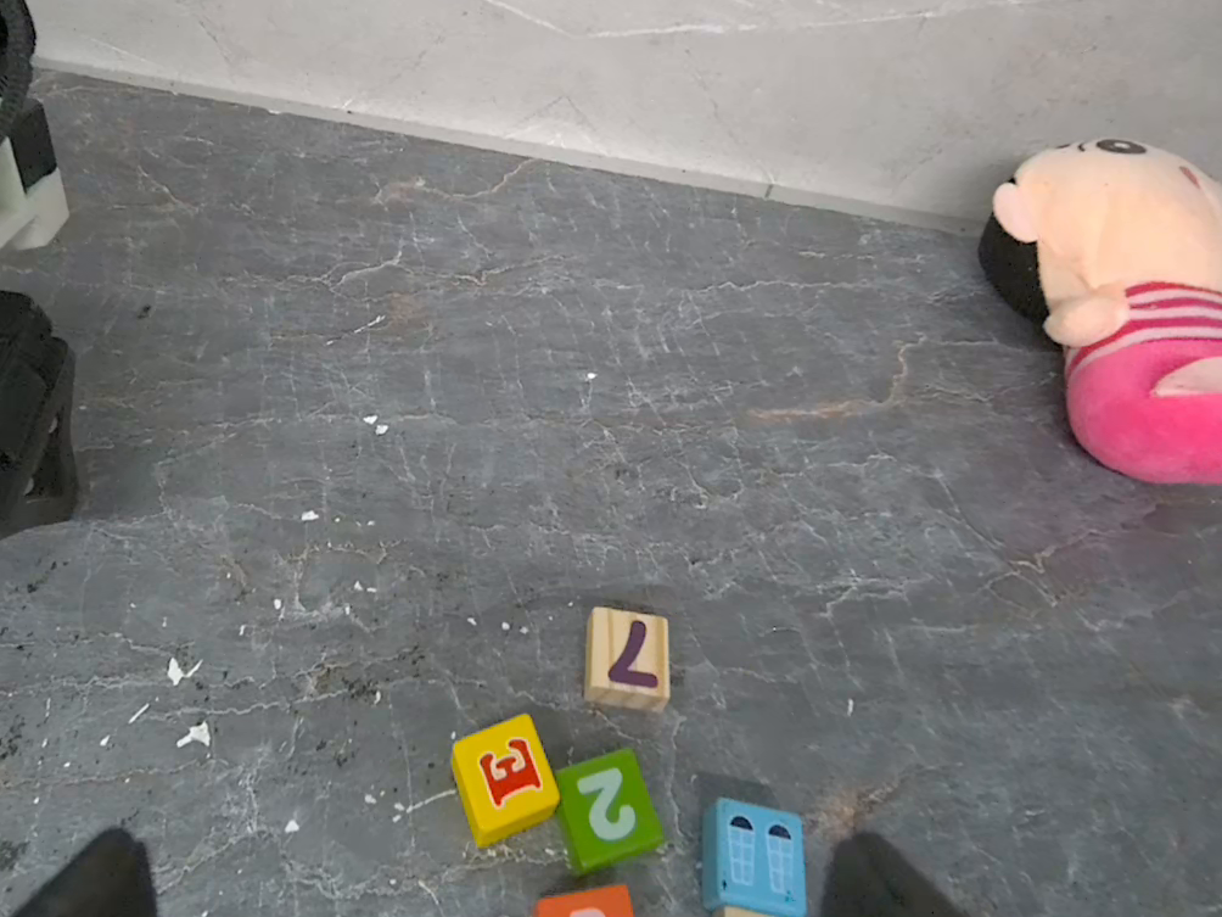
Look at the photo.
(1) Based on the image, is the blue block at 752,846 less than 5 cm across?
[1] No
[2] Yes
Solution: 2
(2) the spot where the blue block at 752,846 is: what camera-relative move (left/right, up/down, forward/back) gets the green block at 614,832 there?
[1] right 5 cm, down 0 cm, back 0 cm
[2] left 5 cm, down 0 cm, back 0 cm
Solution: 1
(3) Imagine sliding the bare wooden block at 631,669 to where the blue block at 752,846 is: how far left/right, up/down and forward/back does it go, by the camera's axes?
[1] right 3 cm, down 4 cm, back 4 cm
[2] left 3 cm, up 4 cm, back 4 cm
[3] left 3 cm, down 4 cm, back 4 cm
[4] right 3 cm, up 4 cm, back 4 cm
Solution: 1
